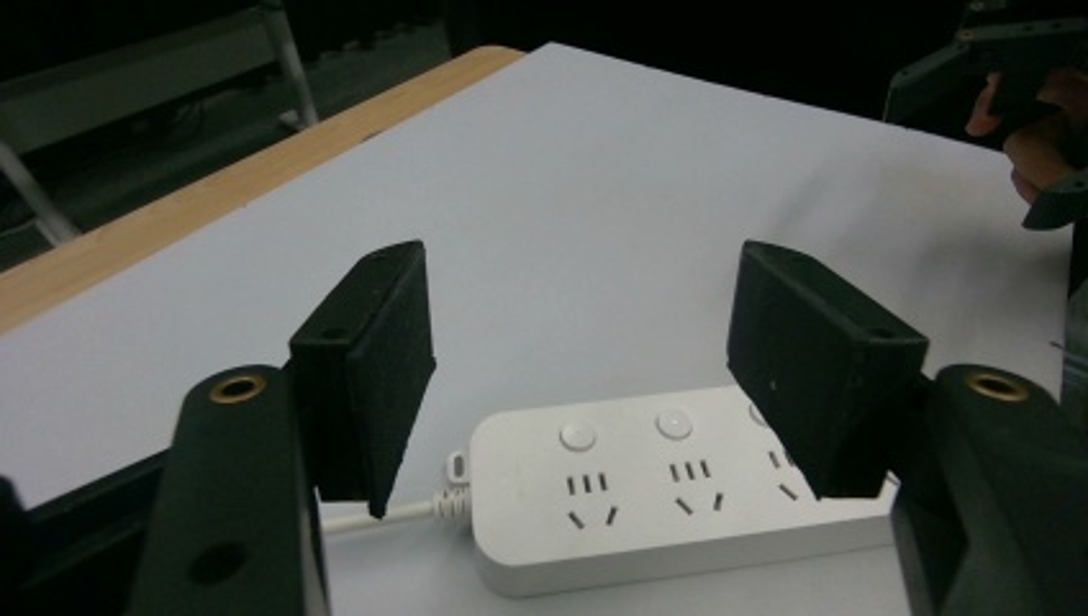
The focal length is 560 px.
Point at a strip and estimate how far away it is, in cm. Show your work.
Pixel: (668, 496)
Endpoints: (668, 394), (690, 572)
Size in the image = sqrt((690 - 668)**2 + (572 - 394)**2) = 179 px
Real size ~ 7.3 cm
Depth = focal length * real size / size in the image = 560 * 7.3 / 179 = 22.8 cm
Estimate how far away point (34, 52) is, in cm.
138.7
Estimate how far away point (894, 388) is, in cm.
7.6
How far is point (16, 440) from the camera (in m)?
0.277
